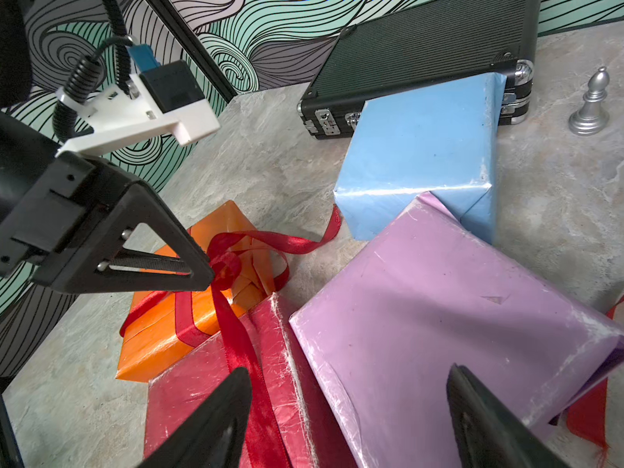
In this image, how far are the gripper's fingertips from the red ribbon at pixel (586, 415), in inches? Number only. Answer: 7.1
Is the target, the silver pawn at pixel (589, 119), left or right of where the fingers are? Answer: right
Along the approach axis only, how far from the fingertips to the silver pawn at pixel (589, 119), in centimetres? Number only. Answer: 21.6
